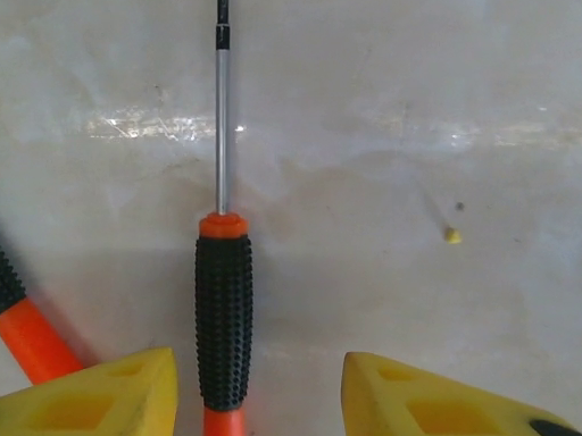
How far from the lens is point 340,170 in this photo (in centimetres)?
10.4

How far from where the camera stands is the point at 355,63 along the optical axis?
9.8 centimetres

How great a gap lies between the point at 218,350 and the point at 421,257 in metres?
0.052

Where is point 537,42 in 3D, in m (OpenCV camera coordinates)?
(0.052, -0.037, 0.098)

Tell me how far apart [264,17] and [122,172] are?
48mm

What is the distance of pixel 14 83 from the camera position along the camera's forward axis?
0.097 meters

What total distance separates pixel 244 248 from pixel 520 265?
2.57 inches

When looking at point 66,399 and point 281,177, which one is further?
point 281,177

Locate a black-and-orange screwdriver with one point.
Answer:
(225, 313)

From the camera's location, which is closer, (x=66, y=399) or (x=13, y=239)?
(x=66, y=399)

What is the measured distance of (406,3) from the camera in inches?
3.75

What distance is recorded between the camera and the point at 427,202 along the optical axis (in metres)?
0.106

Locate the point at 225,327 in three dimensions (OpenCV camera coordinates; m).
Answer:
(-0.015, 0.024, 0.100)

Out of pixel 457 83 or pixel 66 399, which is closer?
pixel 66 399

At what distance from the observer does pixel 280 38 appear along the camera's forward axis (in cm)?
9.6

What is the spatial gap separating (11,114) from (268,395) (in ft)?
0.309

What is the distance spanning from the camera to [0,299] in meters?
0.099

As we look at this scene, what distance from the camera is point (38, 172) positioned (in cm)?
10.2
